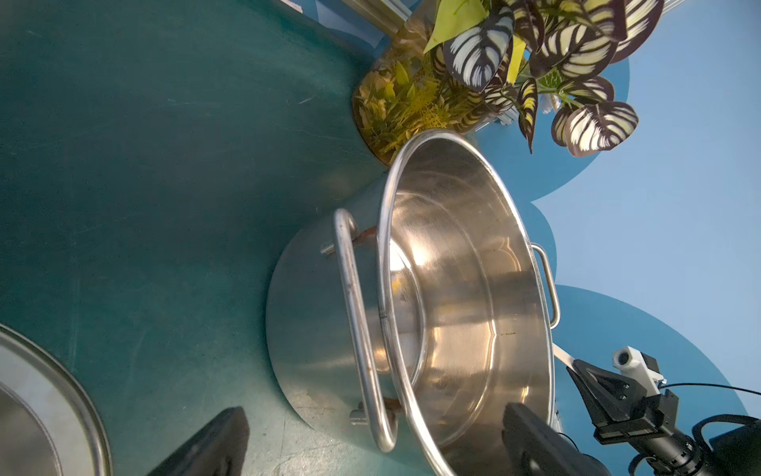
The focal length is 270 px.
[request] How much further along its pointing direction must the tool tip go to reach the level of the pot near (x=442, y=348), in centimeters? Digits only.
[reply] 19.1
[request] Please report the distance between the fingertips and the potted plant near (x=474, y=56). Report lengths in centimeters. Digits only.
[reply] 25.4
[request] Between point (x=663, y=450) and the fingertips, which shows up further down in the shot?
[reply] Point (x=663, y=450).
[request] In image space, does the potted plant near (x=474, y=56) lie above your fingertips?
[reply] Yes.
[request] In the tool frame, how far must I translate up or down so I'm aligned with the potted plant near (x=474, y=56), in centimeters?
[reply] up 12.3
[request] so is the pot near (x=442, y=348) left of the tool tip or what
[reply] No.
